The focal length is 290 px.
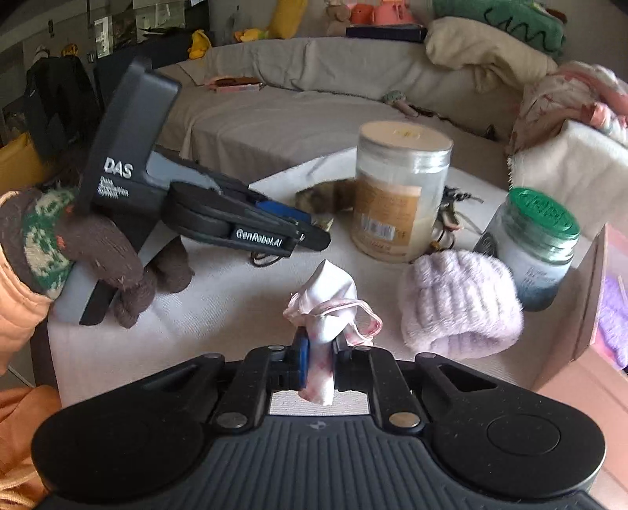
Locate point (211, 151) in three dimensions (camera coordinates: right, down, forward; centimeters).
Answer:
(-34.4, -35.8, 83.9)

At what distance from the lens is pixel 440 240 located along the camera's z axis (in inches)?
10.21

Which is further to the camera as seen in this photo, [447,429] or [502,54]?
[502,54]

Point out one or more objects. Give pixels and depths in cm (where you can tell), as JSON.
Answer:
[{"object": "white table", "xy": [219, 309], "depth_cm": 20.2}, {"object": "green-lidded jar", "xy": [537, 251], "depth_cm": 15.9}, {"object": "fluffy lilac roll", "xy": [459, 302], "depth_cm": 14.3}, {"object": "pink-edged white cloth", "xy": [327, 309]}]

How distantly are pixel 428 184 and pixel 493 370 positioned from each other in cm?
13.8

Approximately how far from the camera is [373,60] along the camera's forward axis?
0.907 meters

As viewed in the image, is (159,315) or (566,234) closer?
(566,234)

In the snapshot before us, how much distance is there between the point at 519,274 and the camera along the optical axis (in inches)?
6.75

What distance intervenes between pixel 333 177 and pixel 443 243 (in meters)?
0.162

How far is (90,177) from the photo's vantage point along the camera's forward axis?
0.106m

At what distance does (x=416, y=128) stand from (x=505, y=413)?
0.717 feet

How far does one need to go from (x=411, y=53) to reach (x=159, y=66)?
5.837 feet

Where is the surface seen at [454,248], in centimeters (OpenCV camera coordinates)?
(12.7, -1.4, 25.3)

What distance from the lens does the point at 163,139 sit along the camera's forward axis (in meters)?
1.117

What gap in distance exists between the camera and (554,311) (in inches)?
7.54

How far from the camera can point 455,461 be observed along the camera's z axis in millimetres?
40

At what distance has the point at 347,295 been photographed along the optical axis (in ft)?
0.444

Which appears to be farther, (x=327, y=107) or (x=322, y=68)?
(x=322, y=68)
